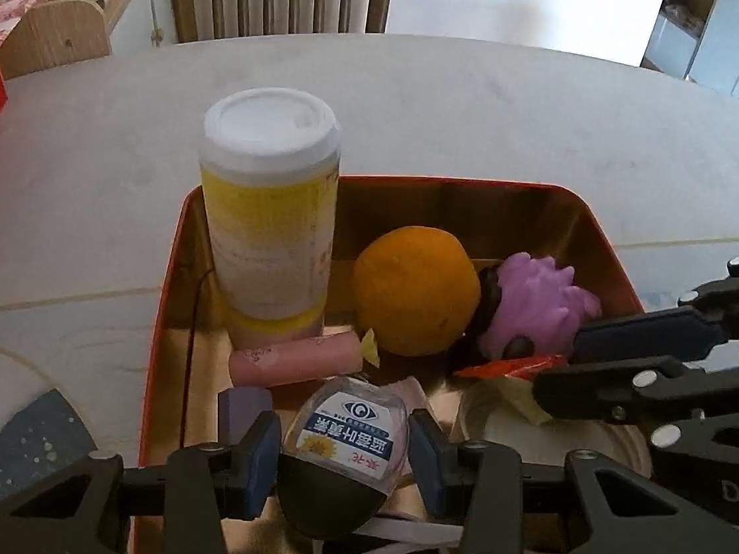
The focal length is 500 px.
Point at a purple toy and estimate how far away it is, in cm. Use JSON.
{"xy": [542, 309], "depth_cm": 18.5}
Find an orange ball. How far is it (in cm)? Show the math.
Pixel: (416, 288)
Endpoints: (407, 226), (426, 354)
Apparent span = sqrt((426 - 407)**2 + (354 - 226)**2) = 129 px
Actual span ~ 5.1 cm
Distance from the camera = focal length * actual span / apparent span = 500 * 5.1 / 129 = 19.8 cm
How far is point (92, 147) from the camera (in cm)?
31.6
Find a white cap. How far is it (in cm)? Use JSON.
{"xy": [261, 135], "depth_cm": 13.7}
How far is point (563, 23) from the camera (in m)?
1.069
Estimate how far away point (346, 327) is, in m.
0.229
